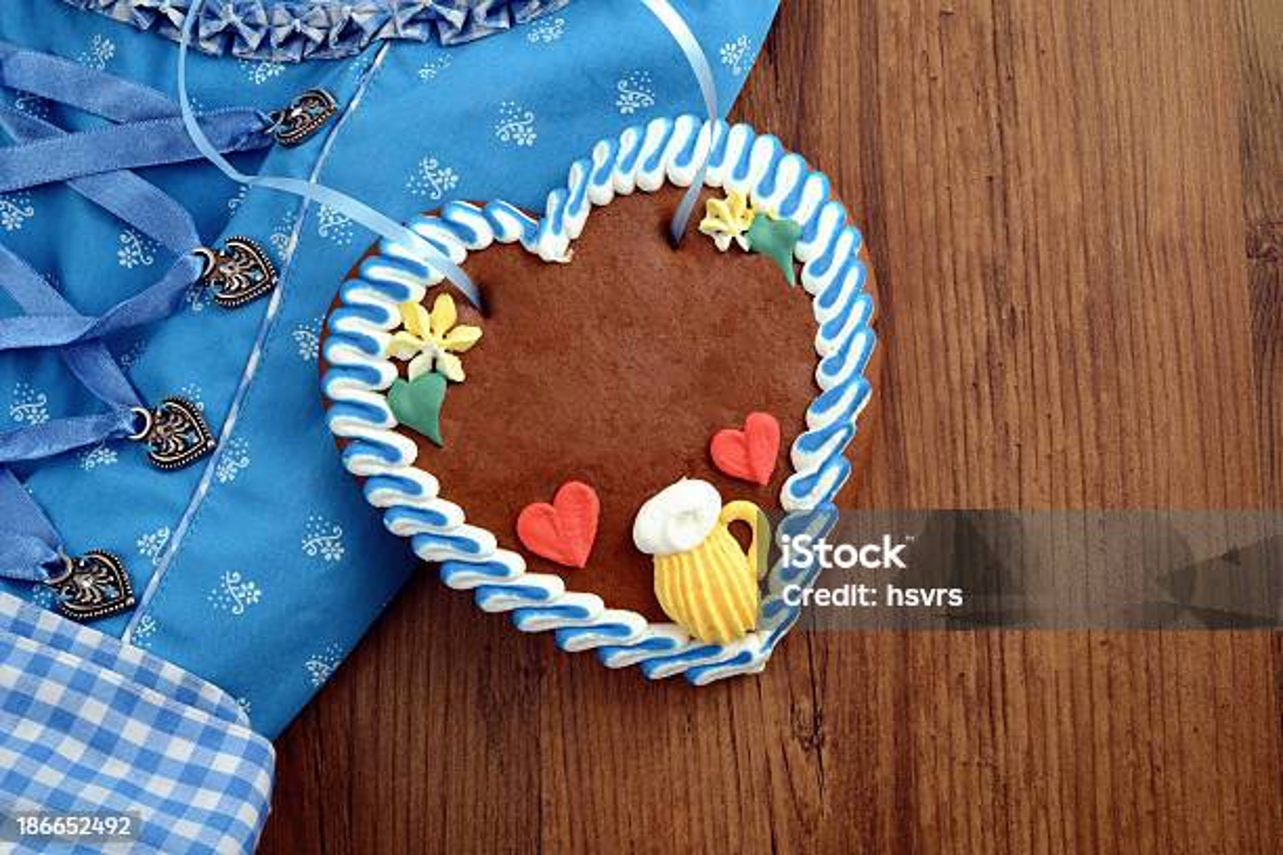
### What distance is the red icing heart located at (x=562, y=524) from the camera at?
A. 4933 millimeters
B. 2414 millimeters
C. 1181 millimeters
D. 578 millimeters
D.

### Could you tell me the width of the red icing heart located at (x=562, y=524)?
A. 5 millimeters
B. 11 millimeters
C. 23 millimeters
C.

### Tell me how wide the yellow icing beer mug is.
34 millimeters.

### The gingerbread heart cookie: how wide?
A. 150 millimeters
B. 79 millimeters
A.

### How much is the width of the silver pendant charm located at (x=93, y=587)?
19 millimeters.

